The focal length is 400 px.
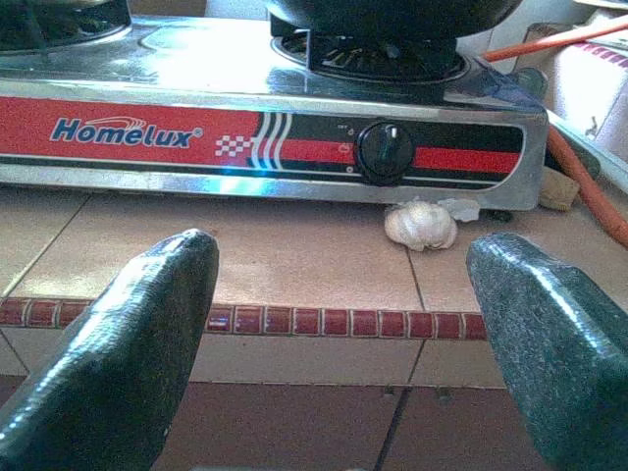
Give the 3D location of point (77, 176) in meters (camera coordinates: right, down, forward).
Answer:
(-0.183, -0.042, 0.315)

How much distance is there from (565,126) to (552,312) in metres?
0.543

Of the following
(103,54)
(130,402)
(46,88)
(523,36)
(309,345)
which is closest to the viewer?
(130,402)

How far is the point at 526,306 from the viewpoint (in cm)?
7.6

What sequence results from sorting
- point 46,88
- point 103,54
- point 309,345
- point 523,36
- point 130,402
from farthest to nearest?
point 523,36 → point 103,54 → point 46,88 → point 309,345 → point 130,402

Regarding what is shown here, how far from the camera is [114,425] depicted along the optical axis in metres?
0.058

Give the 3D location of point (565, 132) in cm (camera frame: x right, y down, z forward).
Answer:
(30.6, -11.5, 47.0)

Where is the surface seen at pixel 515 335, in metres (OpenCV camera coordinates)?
(0.042, 0.021, 0.079)

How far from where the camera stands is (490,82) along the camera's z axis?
38.2 cm

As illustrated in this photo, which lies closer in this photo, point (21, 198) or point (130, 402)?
point (130, 402)

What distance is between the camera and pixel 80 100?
30.8 centimetres

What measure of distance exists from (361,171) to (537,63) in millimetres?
458

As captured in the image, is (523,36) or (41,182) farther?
(523,36)

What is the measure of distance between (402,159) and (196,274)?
245 mm

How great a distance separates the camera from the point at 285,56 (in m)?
0.405

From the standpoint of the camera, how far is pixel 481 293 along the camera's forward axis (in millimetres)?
96

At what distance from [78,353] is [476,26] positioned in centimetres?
39.5

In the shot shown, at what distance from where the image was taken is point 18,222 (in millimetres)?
325

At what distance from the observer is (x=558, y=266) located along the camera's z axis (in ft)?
0.246

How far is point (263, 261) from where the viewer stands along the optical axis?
0.990 ft

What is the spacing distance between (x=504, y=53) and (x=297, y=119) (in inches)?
17.93

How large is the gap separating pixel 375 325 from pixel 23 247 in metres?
0.269
